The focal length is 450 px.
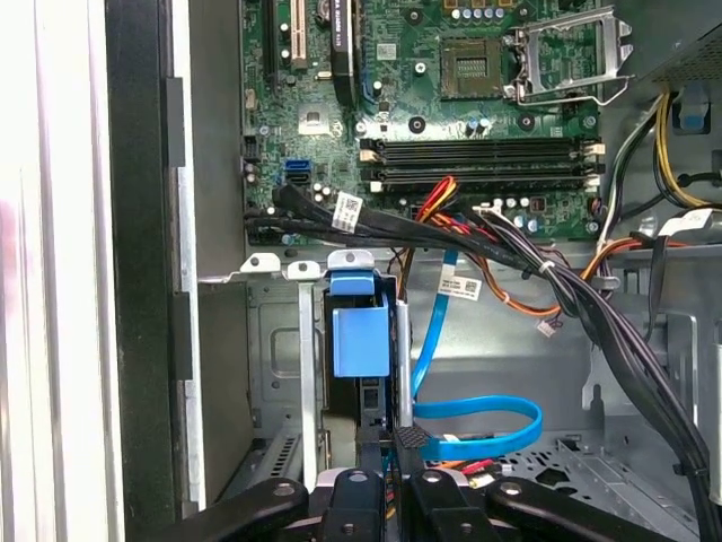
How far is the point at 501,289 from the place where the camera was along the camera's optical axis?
315 millimetres

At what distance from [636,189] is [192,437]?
0.319m

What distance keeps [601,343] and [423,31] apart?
232 millimetres

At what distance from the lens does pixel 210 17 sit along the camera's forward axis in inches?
9.13

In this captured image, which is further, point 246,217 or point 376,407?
point 246,217

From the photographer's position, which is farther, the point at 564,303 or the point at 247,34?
the point at 247,34

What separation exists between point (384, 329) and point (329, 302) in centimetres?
2.3

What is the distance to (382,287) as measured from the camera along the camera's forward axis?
0.179 metres

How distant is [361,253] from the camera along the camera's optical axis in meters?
0.168

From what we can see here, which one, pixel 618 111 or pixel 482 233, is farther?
pixel 618 111

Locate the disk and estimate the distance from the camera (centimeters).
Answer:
(359, 338), 16.9 centimeters

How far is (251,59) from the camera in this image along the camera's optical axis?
1.006ft

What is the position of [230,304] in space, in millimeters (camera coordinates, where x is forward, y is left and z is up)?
(279, 80, -18)

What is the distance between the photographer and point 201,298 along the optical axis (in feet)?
0.550

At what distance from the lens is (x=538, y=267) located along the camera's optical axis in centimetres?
24.3

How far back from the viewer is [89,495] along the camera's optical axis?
0.155m

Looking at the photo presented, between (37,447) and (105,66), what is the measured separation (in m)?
0.134

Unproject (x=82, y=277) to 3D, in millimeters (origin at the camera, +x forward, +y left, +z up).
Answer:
(154, 95, 0)
